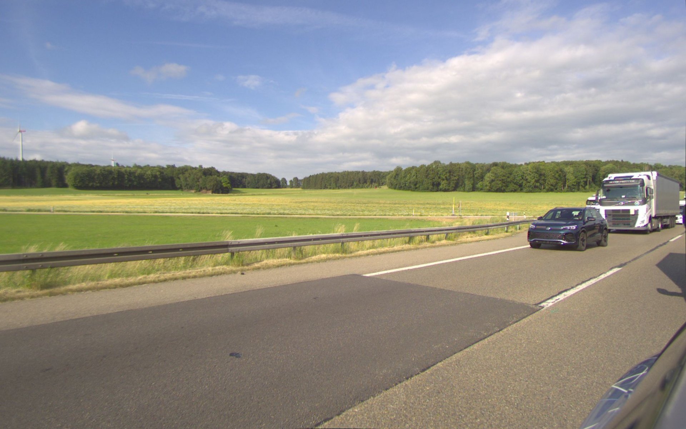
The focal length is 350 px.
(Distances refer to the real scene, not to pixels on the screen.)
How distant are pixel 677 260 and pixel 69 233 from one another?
45.8 m

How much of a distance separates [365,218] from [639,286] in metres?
55.0

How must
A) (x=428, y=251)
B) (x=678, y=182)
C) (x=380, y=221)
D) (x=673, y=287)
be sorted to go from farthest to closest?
1. (x=380, y=221)
2. (x=678, y=182)
3. (x=428, y=251)
4. (x=673, y=287)

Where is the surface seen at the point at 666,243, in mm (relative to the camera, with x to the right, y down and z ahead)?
(14075, 1368, 15228)

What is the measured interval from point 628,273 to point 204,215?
6847 centimetres

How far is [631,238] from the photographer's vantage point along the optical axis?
17.9 m

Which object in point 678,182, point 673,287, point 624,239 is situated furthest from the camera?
point 678,182

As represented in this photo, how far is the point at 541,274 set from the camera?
8.17m

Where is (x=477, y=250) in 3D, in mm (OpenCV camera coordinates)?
(5185, 1446, 13205)

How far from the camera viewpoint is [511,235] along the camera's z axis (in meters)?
20.4

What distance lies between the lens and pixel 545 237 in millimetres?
13557

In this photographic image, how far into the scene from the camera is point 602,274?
26.8 ft

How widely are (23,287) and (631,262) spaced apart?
47.1 feet

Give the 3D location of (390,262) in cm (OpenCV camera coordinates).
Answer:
(150, 144, 1016)

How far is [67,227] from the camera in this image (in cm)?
4541

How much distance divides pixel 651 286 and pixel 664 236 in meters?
17.0

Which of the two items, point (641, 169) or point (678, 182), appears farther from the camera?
point (678, 182)

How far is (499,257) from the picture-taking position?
11365mm

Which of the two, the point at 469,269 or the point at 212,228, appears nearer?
the point at 469,269

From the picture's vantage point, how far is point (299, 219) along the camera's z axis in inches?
2452

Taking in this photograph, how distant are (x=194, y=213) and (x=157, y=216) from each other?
952cm

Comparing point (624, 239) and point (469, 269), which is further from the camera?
point (624, 239)

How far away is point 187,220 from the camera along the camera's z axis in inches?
2432
